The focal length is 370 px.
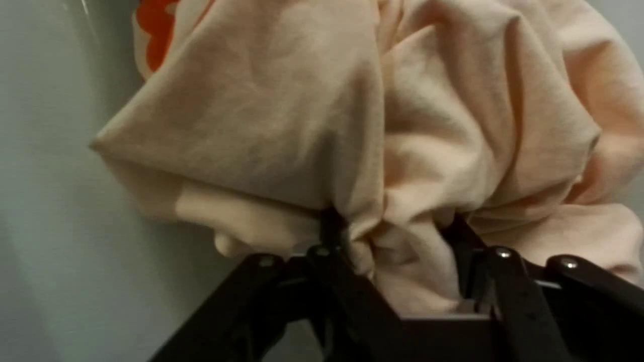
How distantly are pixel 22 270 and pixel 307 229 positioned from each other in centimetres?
9.6

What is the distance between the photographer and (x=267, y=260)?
118 mm

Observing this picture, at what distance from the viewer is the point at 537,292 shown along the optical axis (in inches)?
3.79

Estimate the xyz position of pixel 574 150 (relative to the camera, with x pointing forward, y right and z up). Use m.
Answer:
(0.143, 0.097, 0.013)

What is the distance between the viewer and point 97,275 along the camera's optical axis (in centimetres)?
14.8

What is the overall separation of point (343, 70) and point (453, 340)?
85 mm

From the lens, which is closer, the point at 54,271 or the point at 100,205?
the point at 54,271

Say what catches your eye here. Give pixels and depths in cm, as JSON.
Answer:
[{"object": "peach fabric", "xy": [282, 100], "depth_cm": 12.6}]

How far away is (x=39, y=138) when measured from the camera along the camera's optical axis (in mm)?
136

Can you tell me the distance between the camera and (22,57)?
13.7cm

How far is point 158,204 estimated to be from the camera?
5.75 inches

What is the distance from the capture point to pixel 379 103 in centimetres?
12.5

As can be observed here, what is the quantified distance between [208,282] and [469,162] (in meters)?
0.143

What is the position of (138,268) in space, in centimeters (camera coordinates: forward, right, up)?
(16.9, -8.5, -3.9)

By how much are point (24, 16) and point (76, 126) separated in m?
0.044

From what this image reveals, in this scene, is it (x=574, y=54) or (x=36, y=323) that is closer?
(x=36, y=323)

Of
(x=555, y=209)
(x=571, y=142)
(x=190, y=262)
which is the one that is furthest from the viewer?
(x=190, y=262)

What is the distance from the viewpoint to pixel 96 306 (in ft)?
0.473
